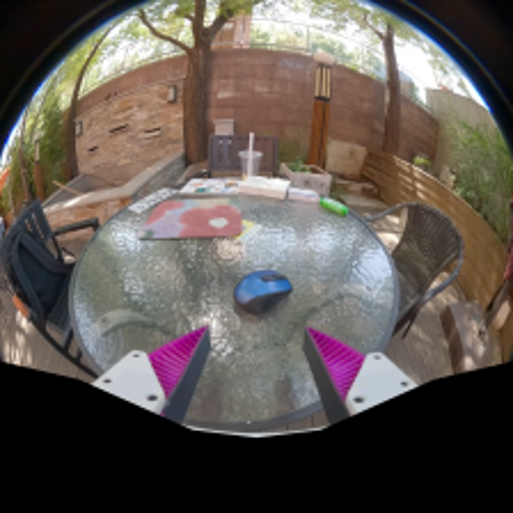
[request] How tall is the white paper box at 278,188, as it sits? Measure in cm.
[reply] 3.5 centimetres
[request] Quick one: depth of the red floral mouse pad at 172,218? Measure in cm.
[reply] 48.6 centimetres
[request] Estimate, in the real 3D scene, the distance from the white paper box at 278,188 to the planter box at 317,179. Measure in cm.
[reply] 135.5 centimetres
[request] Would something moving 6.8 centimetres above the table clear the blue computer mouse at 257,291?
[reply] yes
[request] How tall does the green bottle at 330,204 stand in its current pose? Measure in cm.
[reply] 2.5 centimetres
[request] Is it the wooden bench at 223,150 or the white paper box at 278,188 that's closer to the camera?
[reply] the white paper box
